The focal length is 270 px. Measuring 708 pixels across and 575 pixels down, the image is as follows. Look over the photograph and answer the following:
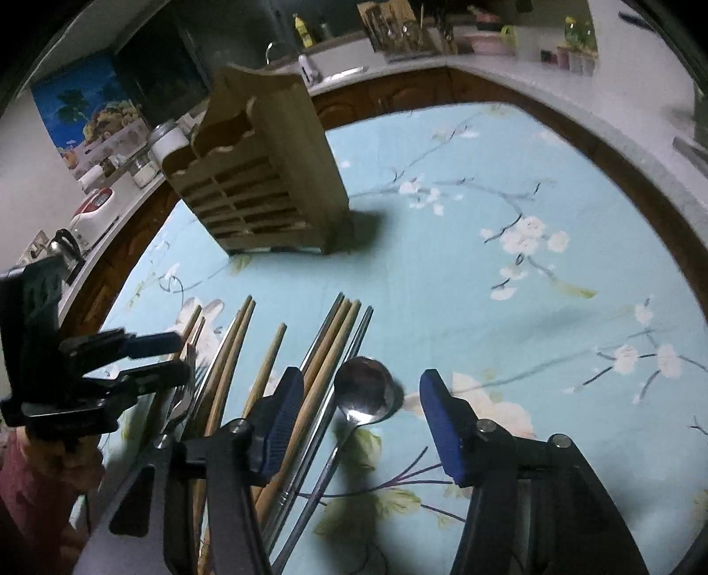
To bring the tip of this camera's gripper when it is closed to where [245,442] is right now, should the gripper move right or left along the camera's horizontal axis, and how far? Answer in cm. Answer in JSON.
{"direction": "left", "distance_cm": 3.7}

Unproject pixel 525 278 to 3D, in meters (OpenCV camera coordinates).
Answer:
(0.105, -0.016, 0.150)

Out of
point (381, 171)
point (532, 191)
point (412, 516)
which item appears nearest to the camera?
point (412, 516)

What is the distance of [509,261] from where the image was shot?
161 millimetres

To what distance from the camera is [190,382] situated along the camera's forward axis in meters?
0.187

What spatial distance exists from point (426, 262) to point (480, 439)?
0.133 metres

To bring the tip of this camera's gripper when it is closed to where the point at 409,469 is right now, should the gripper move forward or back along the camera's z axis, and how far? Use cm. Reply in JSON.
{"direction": "back", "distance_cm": 1.8}

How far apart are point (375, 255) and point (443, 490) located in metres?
0.162

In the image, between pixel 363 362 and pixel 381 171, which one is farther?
pixel 381 171

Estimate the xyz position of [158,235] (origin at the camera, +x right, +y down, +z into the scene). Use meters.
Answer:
(-0.449, -0.153, 0.472)

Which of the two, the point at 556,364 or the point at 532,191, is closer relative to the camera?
the point at 556,364

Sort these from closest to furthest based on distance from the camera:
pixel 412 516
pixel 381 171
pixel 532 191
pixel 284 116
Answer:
pixel 412 516 < pixel 284 116 < pixel 532 191 < pixel 381 171

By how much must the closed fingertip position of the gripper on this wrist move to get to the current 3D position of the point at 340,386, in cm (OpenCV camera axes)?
(-1.1, 0.6, 0.7)

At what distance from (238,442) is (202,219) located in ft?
0.819

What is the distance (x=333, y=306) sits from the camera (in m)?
0.185

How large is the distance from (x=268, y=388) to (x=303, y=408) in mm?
32

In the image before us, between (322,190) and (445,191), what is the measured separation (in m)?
0.111

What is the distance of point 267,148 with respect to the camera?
150 millimetres

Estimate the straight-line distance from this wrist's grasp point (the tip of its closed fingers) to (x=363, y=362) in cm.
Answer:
0.9

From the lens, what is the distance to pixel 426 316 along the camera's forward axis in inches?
6.27

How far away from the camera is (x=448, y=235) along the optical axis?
0.193 m

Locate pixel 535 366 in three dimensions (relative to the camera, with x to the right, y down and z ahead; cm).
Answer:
(9.2, 3.3, 11.8)

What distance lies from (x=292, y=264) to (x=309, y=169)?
83 millimetres

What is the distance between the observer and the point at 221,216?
0.226 m

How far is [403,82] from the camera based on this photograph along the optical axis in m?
0.841

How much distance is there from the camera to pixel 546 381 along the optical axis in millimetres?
111

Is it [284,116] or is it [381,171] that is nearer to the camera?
[284,116]
